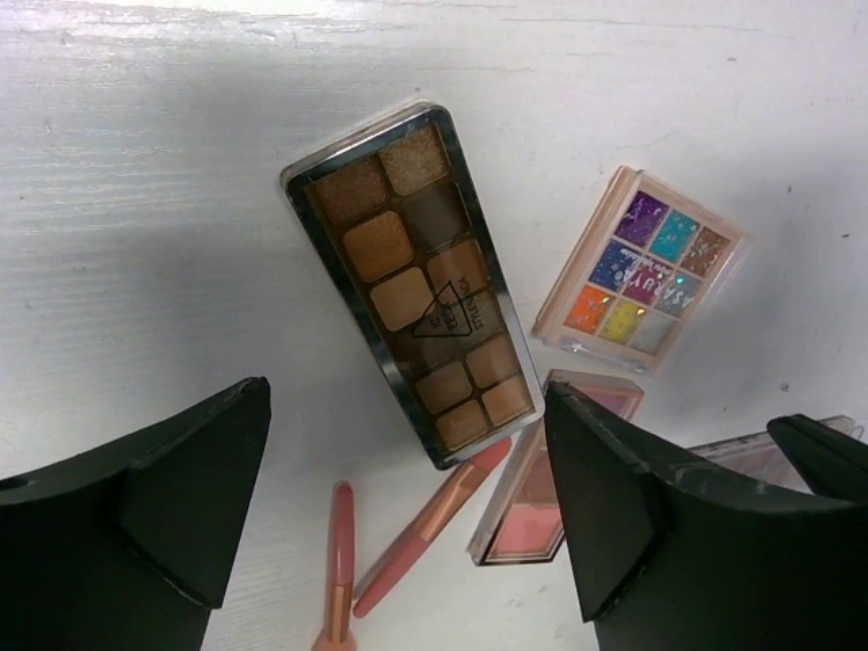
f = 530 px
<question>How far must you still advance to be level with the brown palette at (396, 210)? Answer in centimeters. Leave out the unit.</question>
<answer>5.1</answer>
